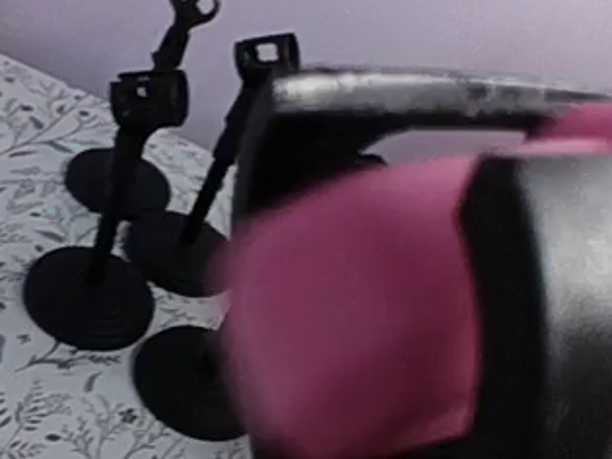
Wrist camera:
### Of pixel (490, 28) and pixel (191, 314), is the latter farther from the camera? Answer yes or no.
No

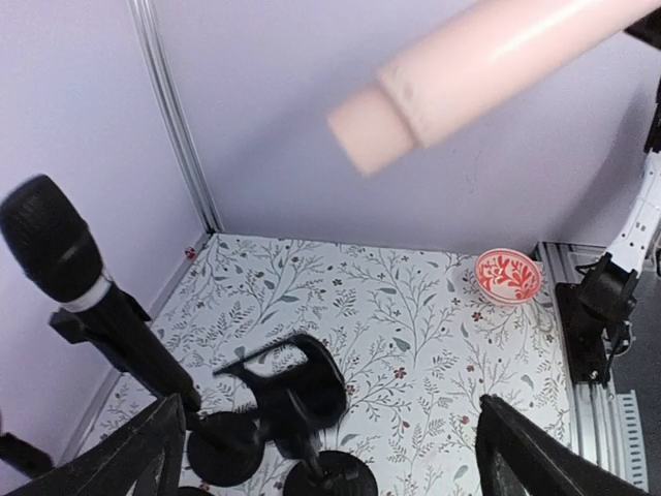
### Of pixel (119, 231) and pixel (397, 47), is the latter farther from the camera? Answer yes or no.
No

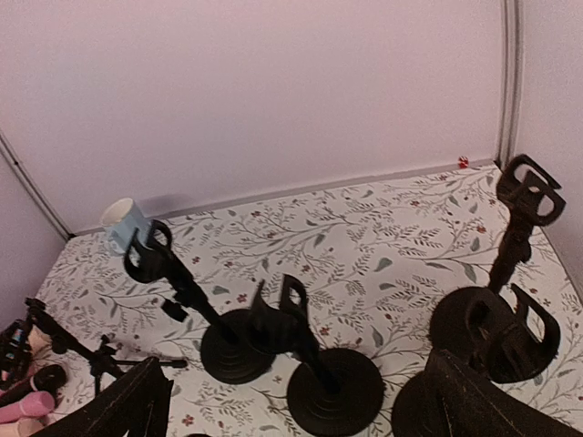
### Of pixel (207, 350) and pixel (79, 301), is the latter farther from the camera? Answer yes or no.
Yes

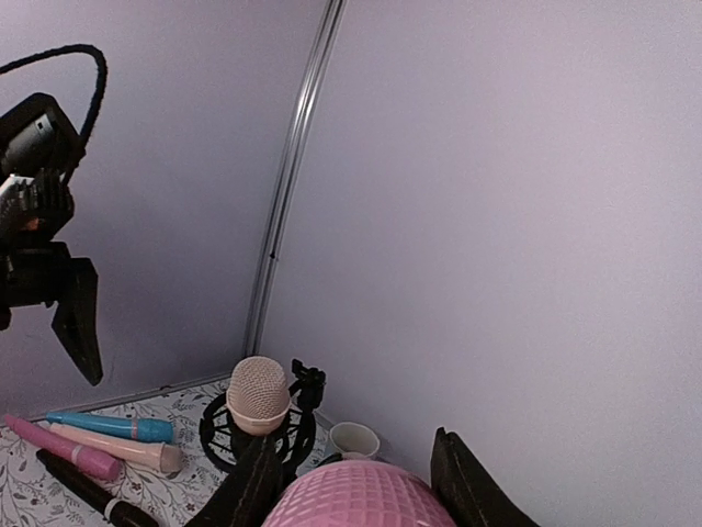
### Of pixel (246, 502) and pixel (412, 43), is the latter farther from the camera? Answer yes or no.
Yes

